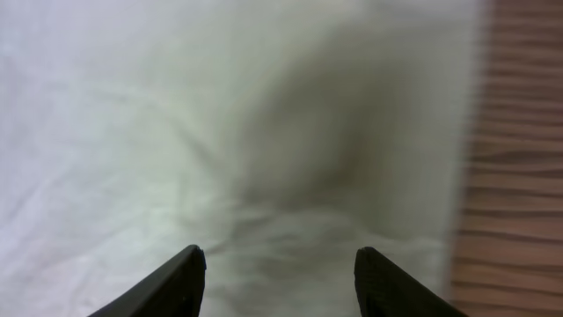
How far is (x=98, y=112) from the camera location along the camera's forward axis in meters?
0.129

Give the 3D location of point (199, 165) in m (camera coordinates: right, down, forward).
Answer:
(-0.035, 0.003, 0.125)

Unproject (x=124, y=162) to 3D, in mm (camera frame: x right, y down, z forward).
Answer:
(-71, 2, 131)

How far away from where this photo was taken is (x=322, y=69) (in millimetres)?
112

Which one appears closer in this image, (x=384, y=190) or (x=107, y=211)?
(x=384, y=190)

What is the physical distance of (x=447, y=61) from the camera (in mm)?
104

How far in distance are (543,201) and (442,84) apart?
2.28 inches

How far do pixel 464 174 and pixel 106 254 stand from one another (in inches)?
6.51

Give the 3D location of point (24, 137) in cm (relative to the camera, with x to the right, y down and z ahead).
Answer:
(-12.4, -1.0, 13.7)

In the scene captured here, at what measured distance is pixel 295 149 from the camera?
0.118 meters

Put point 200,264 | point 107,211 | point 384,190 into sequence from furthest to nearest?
point 107,211 → point 384,190 → point 200,264

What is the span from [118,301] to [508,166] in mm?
132

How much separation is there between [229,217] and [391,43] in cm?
9.7

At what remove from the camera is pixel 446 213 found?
0.112m

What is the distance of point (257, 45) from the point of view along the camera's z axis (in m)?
0.114

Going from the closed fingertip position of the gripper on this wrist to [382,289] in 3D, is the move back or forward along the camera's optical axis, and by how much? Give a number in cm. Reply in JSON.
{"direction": "back", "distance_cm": 2.2}

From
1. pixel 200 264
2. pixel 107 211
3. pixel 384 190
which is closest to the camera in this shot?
pixel 200 264

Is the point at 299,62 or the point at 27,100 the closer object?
the point at 299,62

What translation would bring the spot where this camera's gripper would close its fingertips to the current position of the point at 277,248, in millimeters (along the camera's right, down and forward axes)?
(0, 5, 31)

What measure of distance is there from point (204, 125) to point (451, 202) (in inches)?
4.14

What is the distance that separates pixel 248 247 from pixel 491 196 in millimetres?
100

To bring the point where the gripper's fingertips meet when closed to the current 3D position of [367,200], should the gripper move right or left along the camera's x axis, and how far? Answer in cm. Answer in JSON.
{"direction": "right", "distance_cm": 3.6}

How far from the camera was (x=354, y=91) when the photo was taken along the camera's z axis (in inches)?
4.37

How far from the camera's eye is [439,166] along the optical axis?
11.0cm

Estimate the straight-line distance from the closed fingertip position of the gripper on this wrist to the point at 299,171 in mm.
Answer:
39

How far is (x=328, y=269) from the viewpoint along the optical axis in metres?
0.123
